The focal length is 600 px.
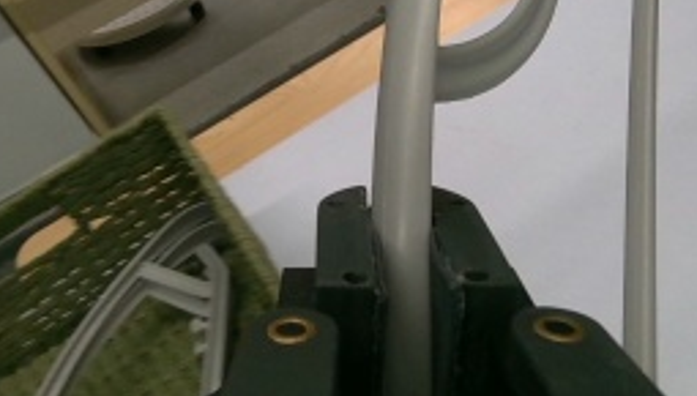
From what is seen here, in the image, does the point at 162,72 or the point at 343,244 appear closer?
the point at 343,244

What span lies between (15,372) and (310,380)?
1.316 ft

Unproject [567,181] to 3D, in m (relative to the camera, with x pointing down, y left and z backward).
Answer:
(-0.011, -0.143, -0.392)

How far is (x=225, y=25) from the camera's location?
182.8cm

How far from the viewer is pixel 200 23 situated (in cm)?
187.6

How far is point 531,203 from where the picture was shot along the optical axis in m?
0.39

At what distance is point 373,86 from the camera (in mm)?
503

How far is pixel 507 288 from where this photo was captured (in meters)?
0.08

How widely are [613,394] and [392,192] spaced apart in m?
0.04

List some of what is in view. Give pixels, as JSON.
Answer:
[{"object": "pale grey plastic hanger", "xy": [179, 290]}]

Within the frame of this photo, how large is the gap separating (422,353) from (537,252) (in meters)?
0.30

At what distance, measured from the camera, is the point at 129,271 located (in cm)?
37.0

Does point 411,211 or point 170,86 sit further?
point 170,86

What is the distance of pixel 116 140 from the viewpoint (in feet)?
1.14

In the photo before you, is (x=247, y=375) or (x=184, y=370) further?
(x=184, y=370)

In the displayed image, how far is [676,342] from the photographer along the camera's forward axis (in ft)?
1.01

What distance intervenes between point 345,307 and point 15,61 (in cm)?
141.2

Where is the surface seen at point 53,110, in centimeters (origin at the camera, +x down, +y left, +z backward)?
(-20.3, 68.5, -135.3)
